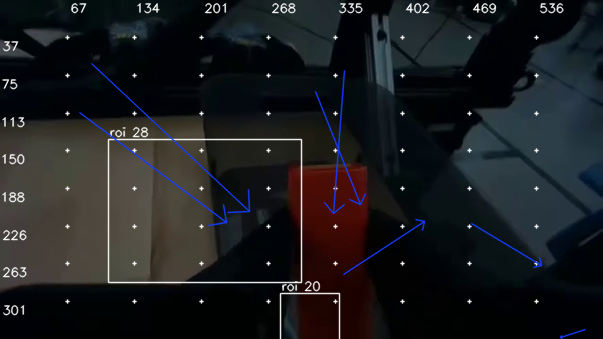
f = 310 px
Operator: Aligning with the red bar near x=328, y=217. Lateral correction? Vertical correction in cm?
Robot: 0.2 cm to the left, then 1.1 cm up
